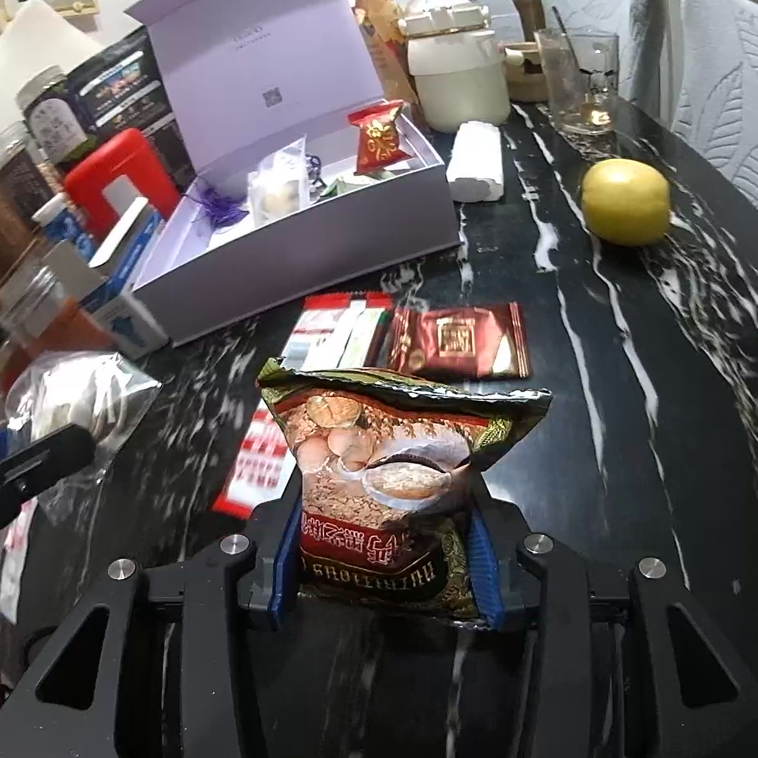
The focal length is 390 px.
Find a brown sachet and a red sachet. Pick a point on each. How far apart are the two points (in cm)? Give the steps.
Brown sachet: pixel (467, 341), depth ≈ 18.3 cm
Red sachet: pixel (379, 131), depth ≈ 28.8 cm
Gap across the image ≈ 18.8 cm
Depth gap = 28.8 - 18.3 = 10.5 cm
Total distance = √(gap across the image² + depth gap²) = √(18.8² + 10.5²) = 21.5 cm
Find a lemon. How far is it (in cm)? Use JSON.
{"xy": [626, 203], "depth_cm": 17.2}
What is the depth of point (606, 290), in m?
0.190
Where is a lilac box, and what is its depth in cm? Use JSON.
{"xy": [254, 36], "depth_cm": 29.5}
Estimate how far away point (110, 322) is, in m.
0.245
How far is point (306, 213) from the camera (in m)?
0.214
